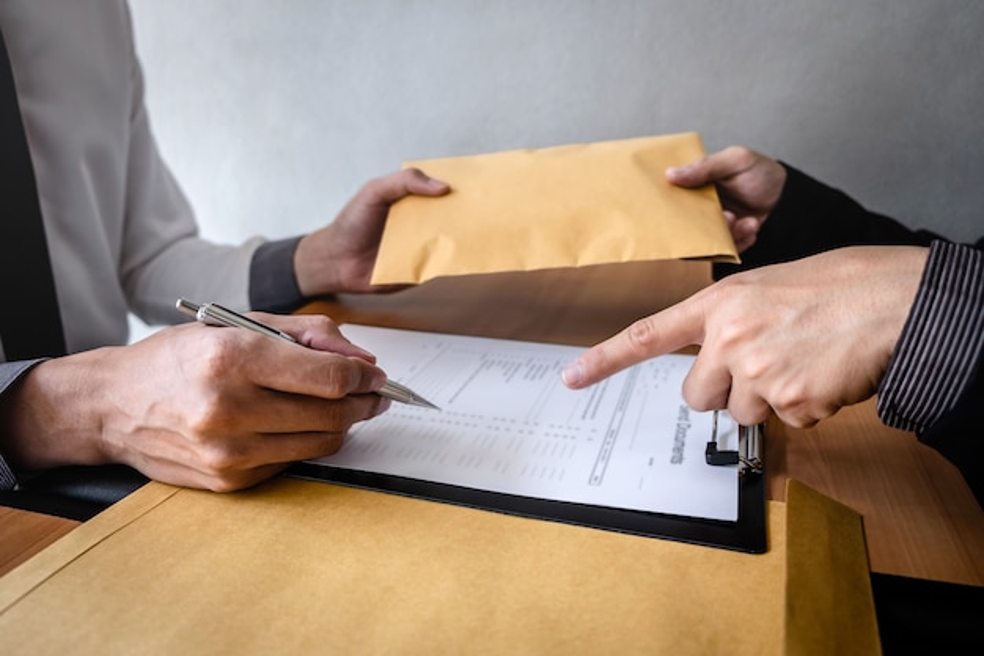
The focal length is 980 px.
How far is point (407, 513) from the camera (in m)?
0.496
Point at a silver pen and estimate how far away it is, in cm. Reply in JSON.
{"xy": [269, 331], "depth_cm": 55.1}
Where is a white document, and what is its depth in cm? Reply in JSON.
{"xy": [543, 425], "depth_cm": 57.8}
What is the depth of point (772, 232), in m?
0.795
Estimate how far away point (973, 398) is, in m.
0.474
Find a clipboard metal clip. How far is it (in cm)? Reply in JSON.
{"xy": [739, 455], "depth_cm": 52.2}
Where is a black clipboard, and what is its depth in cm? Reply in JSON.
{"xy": [593, 515], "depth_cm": 48.7}
